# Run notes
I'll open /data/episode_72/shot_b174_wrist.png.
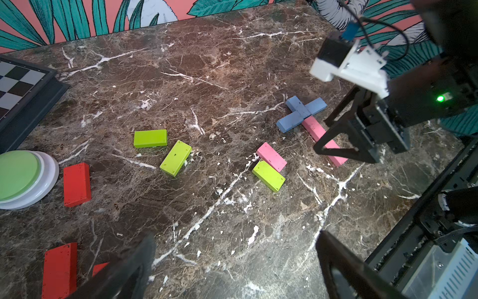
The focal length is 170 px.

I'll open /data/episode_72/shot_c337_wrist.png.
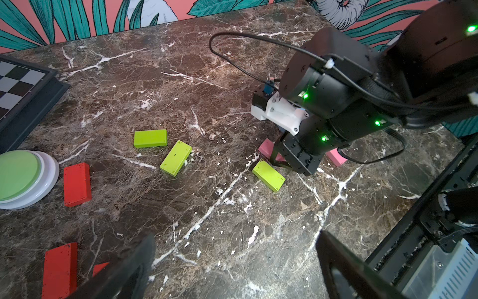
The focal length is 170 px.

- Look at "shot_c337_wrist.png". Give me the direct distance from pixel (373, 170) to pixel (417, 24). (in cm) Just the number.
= 33.6
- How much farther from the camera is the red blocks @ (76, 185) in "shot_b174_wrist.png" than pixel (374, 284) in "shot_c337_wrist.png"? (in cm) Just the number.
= 21.0
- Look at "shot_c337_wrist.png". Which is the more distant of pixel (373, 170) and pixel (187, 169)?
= pixel (373, 170)
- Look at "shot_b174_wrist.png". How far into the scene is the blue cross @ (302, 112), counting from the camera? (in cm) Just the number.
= 40.7
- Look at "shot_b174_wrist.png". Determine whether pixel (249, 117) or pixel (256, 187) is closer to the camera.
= pixel (256, 187)
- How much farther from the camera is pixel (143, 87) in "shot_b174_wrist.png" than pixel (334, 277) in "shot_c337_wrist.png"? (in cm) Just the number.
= 30.5
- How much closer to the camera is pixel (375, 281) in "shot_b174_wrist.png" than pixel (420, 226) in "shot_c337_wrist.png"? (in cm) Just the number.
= 27.9
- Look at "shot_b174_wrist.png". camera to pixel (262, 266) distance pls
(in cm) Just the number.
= 27.4
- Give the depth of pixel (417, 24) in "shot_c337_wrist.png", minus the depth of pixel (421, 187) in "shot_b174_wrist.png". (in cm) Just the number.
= -24.7
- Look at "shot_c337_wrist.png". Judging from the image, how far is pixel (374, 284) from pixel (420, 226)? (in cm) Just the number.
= 44.6
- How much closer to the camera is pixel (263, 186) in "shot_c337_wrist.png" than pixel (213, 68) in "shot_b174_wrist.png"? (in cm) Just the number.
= 11.5
